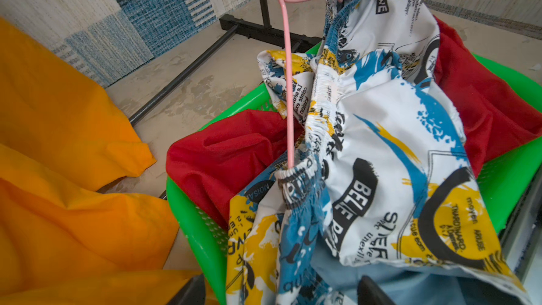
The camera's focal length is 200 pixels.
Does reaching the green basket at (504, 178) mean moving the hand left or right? right
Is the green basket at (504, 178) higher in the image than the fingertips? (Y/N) Y
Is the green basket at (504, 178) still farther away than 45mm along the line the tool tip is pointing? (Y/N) Y
